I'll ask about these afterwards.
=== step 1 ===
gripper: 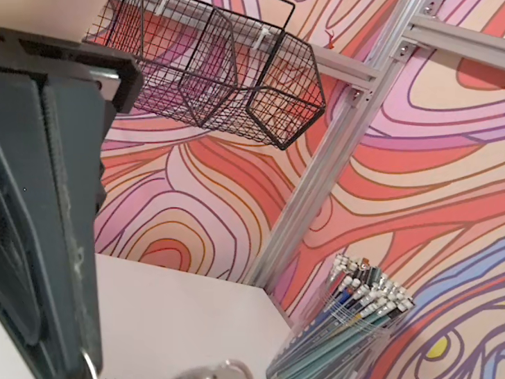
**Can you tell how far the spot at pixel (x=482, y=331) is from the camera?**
695 millimeters.

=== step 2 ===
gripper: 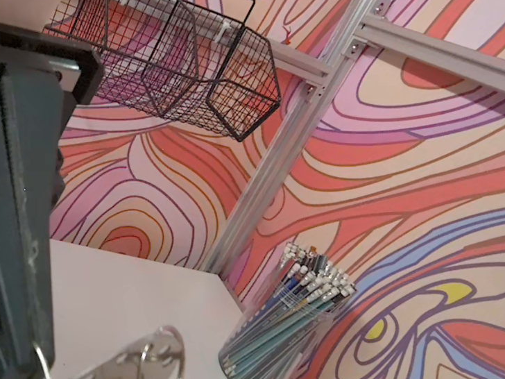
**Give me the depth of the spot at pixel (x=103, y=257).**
735 millimeters.

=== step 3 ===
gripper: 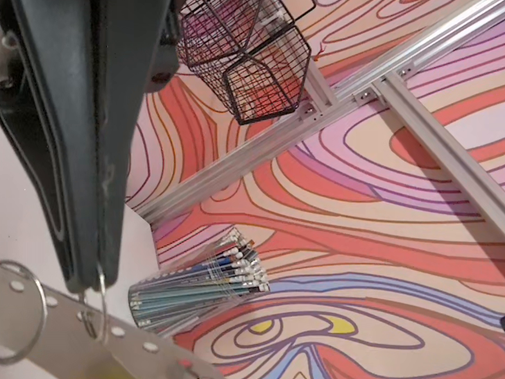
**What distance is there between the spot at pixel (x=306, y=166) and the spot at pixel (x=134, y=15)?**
779 millimeters.

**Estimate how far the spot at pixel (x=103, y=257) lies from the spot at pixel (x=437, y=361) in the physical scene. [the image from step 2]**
434 millimeters.

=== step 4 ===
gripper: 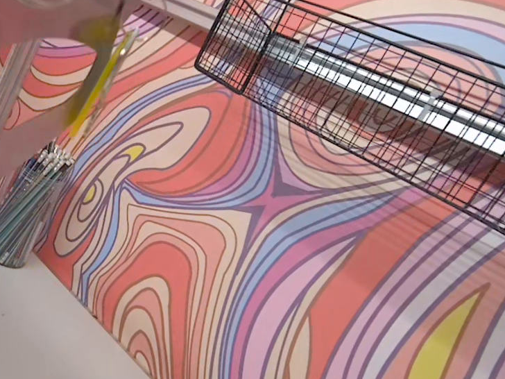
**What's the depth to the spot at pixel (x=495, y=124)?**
592 millimeters.

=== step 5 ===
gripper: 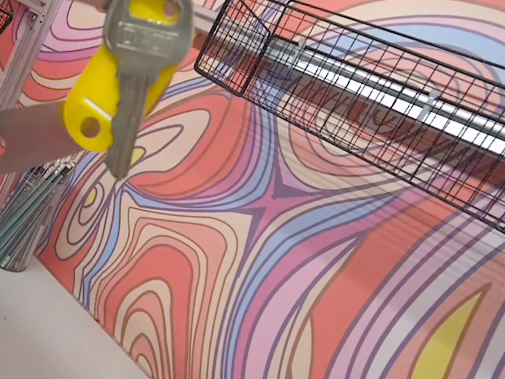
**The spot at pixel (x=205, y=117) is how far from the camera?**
732 millimeters.

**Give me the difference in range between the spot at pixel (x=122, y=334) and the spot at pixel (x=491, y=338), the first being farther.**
106 millimeters.

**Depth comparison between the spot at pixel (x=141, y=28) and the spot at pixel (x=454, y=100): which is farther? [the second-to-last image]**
The spot at pixel (x=141, y=28).

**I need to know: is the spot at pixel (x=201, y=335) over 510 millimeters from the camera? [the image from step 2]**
Yes.

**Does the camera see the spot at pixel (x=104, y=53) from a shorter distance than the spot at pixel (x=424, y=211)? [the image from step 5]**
Yes.

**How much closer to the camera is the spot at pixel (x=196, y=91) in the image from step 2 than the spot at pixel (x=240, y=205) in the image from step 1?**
146 millimeters.

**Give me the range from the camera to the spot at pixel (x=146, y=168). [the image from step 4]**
745 millimeters.

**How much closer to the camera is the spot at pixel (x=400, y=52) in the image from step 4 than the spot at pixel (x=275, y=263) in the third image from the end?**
163 millimeters.

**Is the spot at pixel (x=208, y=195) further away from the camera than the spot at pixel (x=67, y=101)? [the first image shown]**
Yes.

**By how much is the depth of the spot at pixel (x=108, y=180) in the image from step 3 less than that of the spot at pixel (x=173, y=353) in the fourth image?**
593 millimeters.

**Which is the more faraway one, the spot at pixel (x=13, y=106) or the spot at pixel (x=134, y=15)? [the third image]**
The spot at pixel (x=13, y=106).

